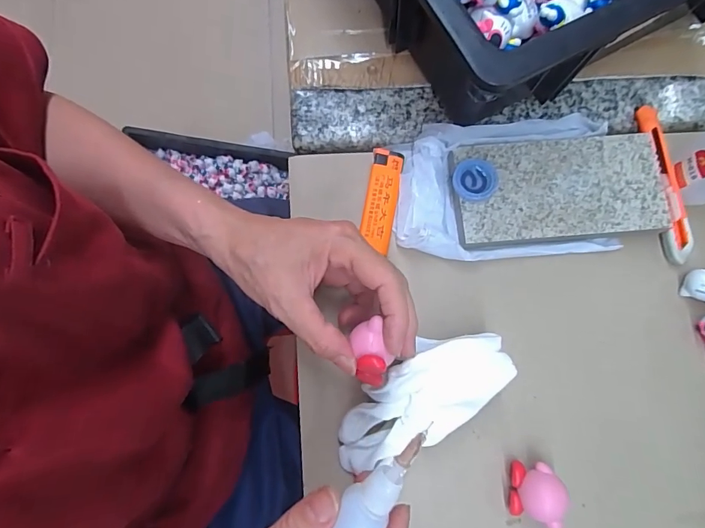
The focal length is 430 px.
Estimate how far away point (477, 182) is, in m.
0.305
